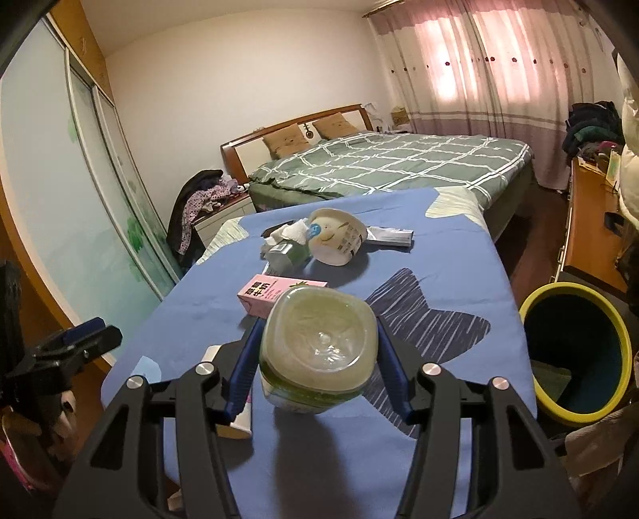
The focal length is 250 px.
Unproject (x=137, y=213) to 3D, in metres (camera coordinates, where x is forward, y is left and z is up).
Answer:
(1.360, 1.257, 0.333)

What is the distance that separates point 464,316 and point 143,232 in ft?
6.027

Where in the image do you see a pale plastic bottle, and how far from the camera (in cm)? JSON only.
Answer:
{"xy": [318, 351], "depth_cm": 9.9}

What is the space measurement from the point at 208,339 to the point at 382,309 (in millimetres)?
241

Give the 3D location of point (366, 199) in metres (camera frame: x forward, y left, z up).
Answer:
(0.509, -0.105, 0.133)

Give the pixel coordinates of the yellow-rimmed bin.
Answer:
(575, 351)

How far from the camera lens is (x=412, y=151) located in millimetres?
1667

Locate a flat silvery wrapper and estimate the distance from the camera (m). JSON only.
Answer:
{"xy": [389, 236], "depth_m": 0.372}

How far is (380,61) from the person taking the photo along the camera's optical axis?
8.731 feet

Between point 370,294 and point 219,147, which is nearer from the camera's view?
point 370,294

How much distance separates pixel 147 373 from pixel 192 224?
6.318ft

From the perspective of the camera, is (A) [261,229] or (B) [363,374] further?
(A) [261,229]

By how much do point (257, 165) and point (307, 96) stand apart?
1082 mm

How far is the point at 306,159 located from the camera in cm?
214.2

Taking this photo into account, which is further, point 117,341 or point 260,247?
point 260,247

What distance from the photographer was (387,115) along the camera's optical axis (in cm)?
307.6

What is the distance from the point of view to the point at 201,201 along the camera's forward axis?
1.943 m

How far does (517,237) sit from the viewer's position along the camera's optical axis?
1497 mm

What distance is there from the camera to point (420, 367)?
0.074 m

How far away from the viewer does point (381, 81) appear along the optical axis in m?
2.805
